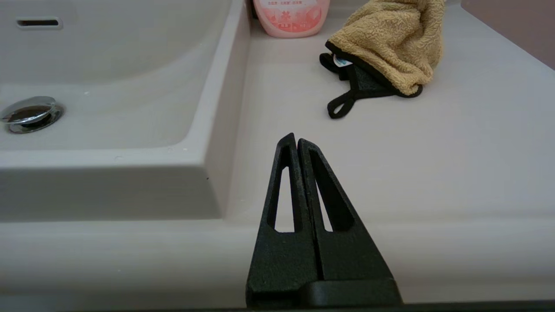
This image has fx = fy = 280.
How much distance separates the camera from the towel @ (390,48), in cm?
Answer:
30.0
how far away is the spot at (351,57) from the camera in this shot
Answer in cm.
Answer:
32.0
Which of the spot at (53,279) and the spot at (390,167) is at the greater distance from the camera?
Answer:
spot at (390,167)
How far off is the spot at (138,47) from whoever took this picture, in cm?
Answer:
39.8
Estimate depth: the spot at (478,64). Answer in cm.
Answer:
35.5
What's the distance from my viewpoint to the spot at (309,29), in cm?
Answer:
41.4
The spot at (390,167) is how far from the towel @ (390,48), in cm?
Answer:
14.2
